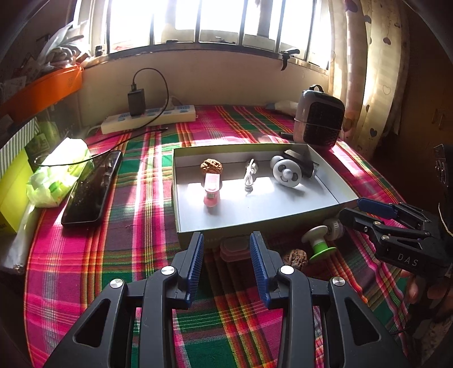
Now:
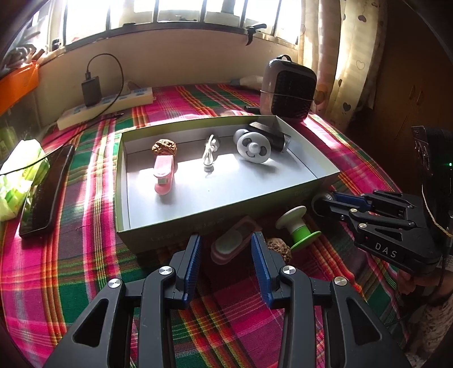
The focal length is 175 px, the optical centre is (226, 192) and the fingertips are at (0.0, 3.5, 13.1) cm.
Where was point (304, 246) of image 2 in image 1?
[321, 258]
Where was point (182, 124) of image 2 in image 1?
[226, 147]
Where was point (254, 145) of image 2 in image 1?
[288, 171]
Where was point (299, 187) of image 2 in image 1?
[323, 210]
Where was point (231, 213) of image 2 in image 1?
[266, 227]
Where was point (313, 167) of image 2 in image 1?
[336, 193]
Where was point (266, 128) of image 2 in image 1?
[298, 156]
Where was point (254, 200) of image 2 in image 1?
[286, 218]
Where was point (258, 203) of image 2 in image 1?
[289, 221]
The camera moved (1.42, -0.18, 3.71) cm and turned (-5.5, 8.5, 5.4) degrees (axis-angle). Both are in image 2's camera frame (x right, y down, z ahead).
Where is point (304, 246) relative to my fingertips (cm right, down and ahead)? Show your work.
In image 1: (321, 258)
Lens distortion: too large to triangulate
Depth ≈ 13.3 cm
Right of the camera ≈ 6.6 cm
Down from the camera ≈ 4.6 cm
Offset = (right, down, depth) − fingertips = (6.6, 4.6, 13.3) − (0.0, 3.5, 13.1) = (6.6, 1.1, 0.2) cm
Would the fingertips close on that exact spot? no
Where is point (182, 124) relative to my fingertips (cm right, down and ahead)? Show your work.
In image 1: (226, 147)
Lens distortion: too large to triangulate
Depth ≈ 21.3 cm
Right of the camera ≈ -5.8 cm
Down from the camera ≈ -9.0 cm
Offset = (right, down, depth) − fingertips = (-5.8, -9.0, 21.3) − (0.0, 3.5, 13.1) = (-5.8, -12.5, 8.2) cm
Would the fingertips close on that exact spot? no
